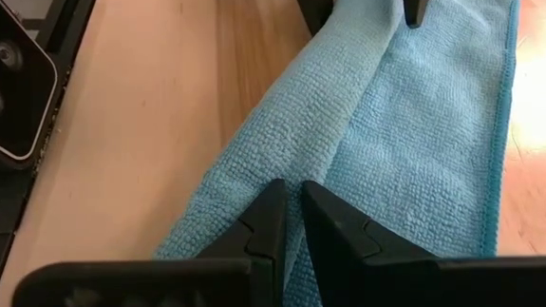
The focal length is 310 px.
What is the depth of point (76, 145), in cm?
11.7
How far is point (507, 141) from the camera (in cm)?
13.6
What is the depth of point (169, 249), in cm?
9.2
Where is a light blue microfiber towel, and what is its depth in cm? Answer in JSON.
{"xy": [378, 121], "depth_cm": 12.8}
